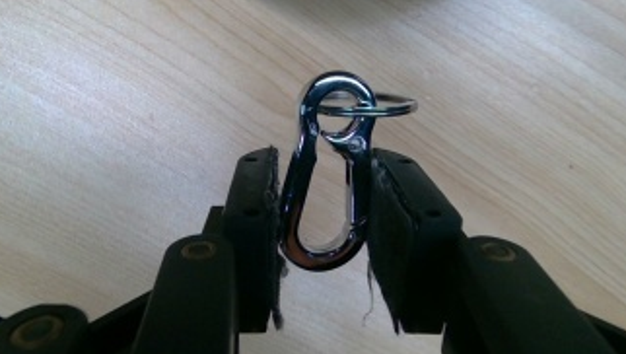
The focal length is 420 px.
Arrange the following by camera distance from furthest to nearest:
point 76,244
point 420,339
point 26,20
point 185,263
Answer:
1. point 420,339
2. point 76,244
3. point 26,20
4. point 185,263

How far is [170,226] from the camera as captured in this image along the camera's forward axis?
0.17m

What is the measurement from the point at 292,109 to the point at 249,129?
0.058ft

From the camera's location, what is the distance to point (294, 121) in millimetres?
159

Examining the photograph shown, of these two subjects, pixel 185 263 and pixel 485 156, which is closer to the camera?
pixel 185 263

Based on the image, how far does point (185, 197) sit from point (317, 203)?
52mm

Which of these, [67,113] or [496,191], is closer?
[67,113]

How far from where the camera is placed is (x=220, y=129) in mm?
157

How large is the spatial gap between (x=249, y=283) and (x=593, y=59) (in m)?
0.16

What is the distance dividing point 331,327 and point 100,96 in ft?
0.43

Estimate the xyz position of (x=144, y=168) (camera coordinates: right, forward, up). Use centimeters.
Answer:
(-6.4, 15.8, 0.3)

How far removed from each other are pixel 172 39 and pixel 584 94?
156 mm

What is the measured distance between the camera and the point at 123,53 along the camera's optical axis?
146 millimetres

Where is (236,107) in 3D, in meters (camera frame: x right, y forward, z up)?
(-0.029, 0.155, 0.026)

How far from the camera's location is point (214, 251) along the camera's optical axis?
0.227 ft

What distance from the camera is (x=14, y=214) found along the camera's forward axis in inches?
6.20

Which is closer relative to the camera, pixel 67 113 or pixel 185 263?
pixel 185 263

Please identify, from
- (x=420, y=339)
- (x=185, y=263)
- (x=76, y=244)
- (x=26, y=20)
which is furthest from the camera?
(x=420, y=339)

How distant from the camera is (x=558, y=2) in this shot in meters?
0.16

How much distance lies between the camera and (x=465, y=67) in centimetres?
16.0

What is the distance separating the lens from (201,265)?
66mm

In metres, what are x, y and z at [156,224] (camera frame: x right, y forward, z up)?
(-0.062, 0.164, -0.019)

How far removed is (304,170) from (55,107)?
0.12m
